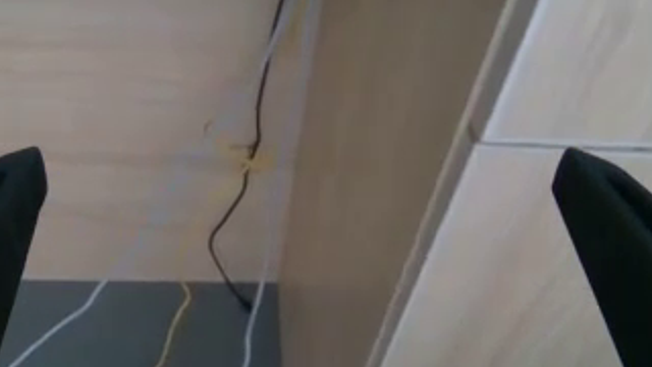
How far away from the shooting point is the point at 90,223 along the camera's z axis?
106.5cm

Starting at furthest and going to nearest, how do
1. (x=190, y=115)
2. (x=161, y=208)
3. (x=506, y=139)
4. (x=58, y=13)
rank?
(x=161, y=208)
(x=190, y=115)
(x=58, y=13)
(x=506, y=139)

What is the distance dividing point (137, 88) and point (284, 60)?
202 millimetres

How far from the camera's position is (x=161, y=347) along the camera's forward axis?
1.092 metres

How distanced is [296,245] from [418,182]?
0.538m

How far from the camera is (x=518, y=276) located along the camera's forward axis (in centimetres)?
48.5

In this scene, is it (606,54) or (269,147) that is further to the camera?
(269,147)

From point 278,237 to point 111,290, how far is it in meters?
0.311

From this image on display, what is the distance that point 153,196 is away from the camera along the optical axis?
1.033m

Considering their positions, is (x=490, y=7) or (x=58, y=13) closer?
(x=490, y=7)

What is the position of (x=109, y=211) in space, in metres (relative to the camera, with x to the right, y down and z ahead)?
(-0.350, 0.045, 1.048)

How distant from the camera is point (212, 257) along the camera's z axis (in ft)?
3.758

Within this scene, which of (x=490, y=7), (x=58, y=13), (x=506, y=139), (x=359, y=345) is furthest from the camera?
(x=58, y=13)

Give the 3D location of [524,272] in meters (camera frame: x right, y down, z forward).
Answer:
(0.136, 0.062, 0.481)

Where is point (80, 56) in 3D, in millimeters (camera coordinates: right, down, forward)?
(-317, -163, 839)

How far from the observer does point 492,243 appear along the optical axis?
1.484 ft

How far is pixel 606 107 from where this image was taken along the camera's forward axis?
0.380 m

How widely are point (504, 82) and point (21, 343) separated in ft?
3.211

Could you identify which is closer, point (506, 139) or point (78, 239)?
point (506, 139)

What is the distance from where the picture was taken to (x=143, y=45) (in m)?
0.838

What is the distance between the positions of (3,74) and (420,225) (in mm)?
657

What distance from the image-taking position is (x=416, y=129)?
0.452m

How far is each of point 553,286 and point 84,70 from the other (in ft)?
2.088
